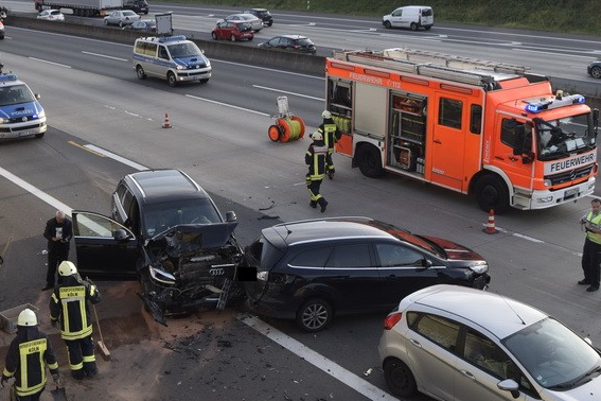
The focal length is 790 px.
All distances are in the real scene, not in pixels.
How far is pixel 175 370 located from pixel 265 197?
753cm

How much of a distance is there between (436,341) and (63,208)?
377 inches

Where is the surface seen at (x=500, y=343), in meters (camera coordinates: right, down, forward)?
(2.08, 1.48, 8.65)

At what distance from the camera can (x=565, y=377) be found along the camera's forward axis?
8.53m

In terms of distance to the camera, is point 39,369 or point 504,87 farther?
point 504,87

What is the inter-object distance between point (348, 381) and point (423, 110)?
27.9ft

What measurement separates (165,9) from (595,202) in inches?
2556

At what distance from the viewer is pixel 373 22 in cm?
5874

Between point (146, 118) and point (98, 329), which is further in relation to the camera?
point (146, 118)

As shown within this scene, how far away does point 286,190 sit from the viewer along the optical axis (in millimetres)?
17814

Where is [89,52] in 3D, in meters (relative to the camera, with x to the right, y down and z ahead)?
(-11.79, -8.27, 42.67)

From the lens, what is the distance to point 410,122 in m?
17.6

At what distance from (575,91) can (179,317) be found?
19.5 meters

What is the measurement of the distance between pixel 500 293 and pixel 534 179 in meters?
3.53

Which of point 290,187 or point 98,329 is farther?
point 290,187

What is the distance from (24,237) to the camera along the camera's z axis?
14.5 m

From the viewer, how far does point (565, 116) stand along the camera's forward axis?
15.6m

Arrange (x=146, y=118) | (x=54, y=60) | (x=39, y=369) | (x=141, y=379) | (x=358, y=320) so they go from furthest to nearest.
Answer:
1. (x=54, y=60)
2. (x=146, y=118)
3. (x=358, y=320)
4. (x=141, y=379)
5. (x=39, y=369)

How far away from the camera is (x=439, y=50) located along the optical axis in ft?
135

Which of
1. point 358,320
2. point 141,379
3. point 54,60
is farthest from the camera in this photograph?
point 54,60

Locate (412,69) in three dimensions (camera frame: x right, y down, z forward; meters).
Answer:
(2.43, -2.86, 17.33)

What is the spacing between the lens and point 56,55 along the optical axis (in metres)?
41.1

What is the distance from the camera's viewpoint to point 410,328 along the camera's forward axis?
31.1ft
